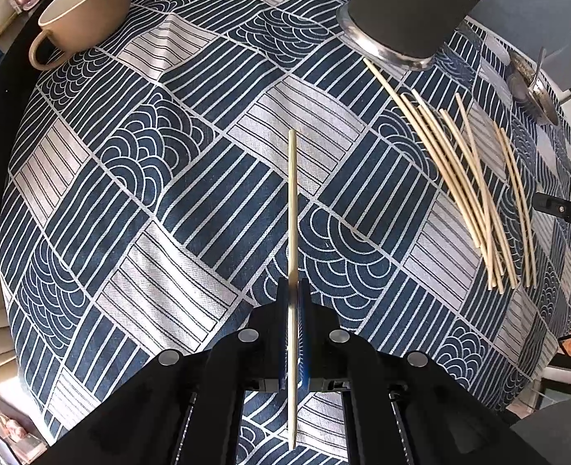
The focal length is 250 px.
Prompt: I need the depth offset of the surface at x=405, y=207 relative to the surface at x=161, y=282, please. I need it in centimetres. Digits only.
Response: 2.8

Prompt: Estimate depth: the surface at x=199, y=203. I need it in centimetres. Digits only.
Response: 14.7

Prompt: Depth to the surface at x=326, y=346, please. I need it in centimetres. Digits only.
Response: 7.6

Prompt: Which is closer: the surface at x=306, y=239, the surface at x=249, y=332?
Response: surface at x=249, y=332

